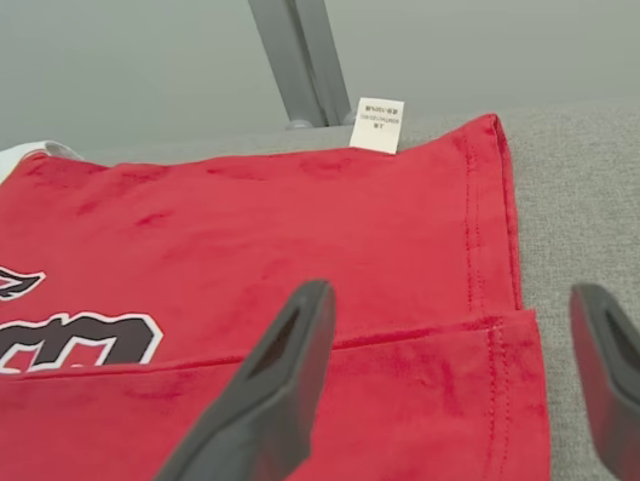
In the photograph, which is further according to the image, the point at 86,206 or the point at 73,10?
the point at 73,10

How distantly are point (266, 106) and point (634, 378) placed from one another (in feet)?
2.188

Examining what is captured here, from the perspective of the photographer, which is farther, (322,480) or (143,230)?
(143,230)

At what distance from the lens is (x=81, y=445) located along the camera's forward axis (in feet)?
0.693

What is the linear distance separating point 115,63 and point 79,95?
0.068 m

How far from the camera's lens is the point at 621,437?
2.96 inches

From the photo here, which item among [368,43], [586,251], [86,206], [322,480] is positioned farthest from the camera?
[368,43]

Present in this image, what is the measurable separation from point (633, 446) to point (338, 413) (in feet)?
0.420

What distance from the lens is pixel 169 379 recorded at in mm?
221

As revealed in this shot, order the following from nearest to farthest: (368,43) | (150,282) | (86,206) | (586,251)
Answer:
(586,251), (150,282), (86,206), (368,43)

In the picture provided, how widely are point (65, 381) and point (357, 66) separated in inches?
20.01

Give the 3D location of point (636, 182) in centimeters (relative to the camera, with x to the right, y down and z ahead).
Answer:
(14.5, -2.7, 25.6)

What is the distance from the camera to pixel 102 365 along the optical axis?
23.7 centimetres

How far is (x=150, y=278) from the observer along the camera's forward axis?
11.06 inches

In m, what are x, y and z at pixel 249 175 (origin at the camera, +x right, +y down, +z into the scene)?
(-0.037, -0.036, 0.344)

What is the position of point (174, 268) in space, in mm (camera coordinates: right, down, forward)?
(-63, 12, 281)

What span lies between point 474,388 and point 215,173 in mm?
218

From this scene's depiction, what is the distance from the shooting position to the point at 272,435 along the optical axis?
8.1cm

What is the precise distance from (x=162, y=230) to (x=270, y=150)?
10.2cm

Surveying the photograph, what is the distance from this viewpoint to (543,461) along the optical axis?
15.7 cm

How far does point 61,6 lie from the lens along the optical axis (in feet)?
2.270

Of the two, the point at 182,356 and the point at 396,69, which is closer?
the point at 182,356

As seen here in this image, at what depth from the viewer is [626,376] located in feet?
0.253
